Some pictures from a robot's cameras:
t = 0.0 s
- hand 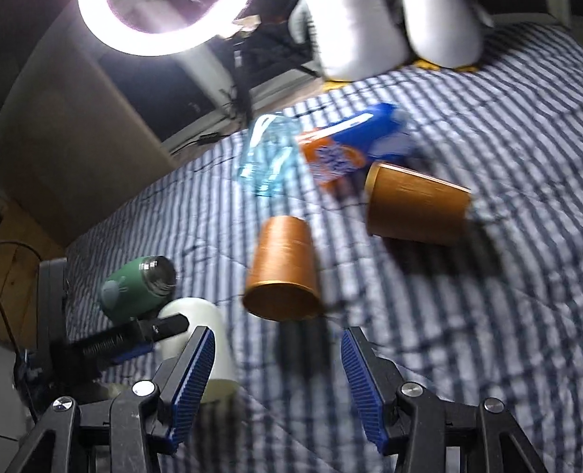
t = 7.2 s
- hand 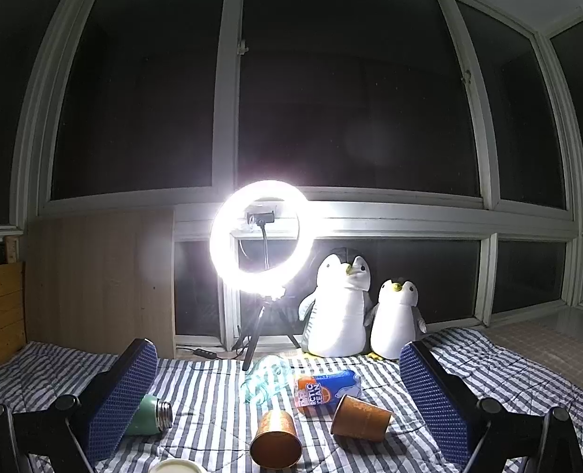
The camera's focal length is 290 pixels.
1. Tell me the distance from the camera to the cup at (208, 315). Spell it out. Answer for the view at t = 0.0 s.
Twenty-seven centimetres
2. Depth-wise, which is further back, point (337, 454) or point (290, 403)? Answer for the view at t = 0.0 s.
Point (290, 403)
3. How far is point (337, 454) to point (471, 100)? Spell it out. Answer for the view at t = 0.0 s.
Forty-four centimetres
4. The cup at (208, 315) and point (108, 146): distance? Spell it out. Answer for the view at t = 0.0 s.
Forty-eight centimetres
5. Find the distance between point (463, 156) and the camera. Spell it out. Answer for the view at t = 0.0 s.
Twenty-eight centimetres
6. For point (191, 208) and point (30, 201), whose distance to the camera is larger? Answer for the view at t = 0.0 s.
Point (30, 201)
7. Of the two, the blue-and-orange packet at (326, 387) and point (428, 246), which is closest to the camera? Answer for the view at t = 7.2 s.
The blue-and-orange packet at (326, 387)
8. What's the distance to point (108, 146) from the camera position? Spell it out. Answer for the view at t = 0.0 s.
Fifty-one centimetres
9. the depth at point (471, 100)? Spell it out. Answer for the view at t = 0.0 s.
Thirty-one centimetres
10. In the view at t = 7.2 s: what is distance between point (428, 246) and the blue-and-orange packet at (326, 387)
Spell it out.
Sixty-one centimetres
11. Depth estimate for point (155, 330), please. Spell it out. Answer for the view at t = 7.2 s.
Sixty-six centimetres
